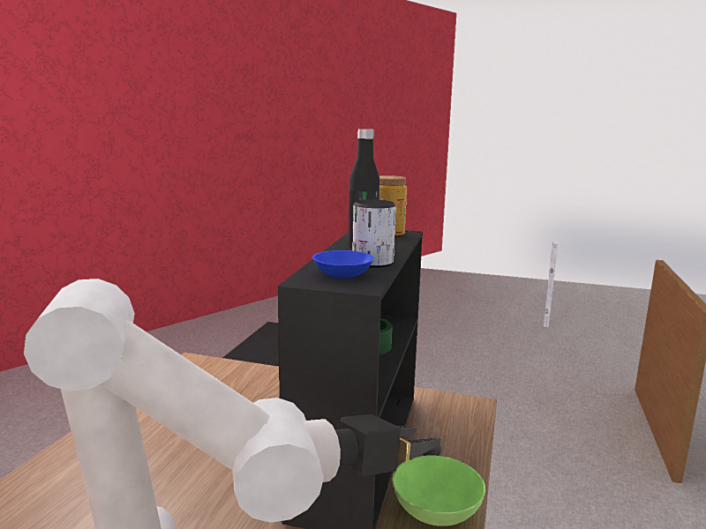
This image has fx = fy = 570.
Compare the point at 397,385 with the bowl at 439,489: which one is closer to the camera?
The bowl at 439,489 is the nearer one.
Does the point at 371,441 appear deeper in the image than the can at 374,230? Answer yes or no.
No
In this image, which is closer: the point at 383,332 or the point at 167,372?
I'd say the point at 167,372.
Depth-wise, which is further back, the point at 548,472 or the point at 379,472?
I'd go with the point at 548,472.
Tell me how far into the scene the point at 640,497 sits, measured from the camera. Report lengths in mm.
About 2291mm from the camera.
